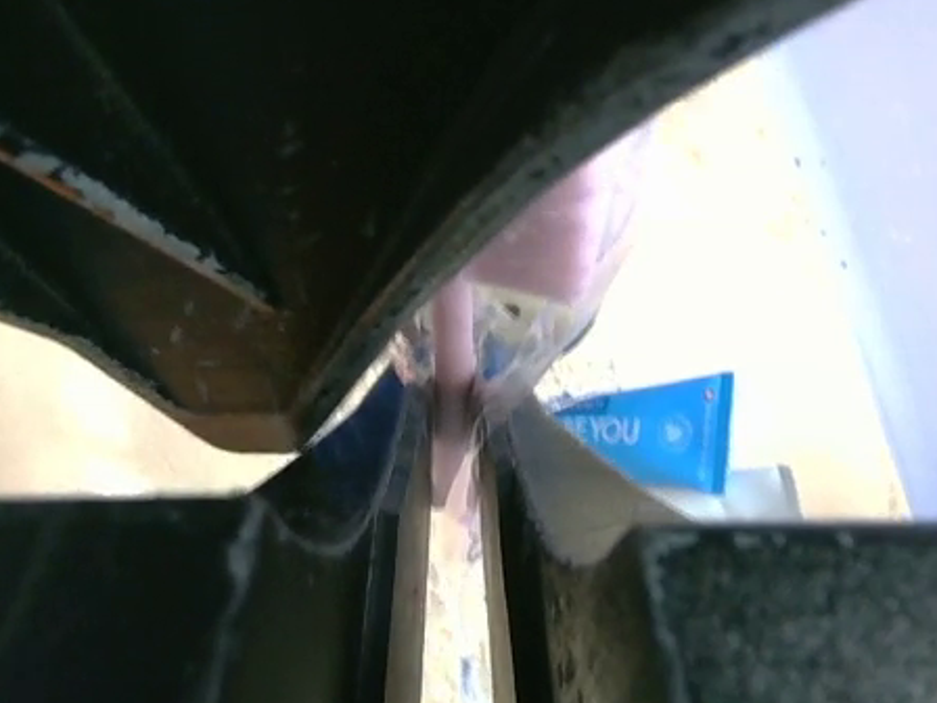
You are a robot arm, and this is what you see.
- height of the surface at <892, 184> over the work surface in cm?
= 4.6
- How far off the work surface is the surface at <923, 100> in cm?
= 8.6
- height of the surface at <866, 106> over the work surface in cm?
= 4.7
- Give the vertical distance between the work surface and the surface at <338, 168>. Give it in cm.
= 28.6
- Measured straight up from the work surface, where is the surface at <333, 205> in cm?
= 28.2
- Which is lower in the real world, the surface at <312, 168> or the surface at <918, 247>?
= surface at <918, 247>
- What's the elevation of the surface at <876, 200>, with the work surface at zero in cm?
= 3.1
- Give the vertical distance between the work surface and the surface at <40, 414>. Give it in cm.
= 0.0
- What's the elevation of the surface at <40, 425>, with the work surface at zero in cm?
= 0.0
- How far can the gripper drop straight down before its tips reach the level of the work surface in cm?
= 23.1
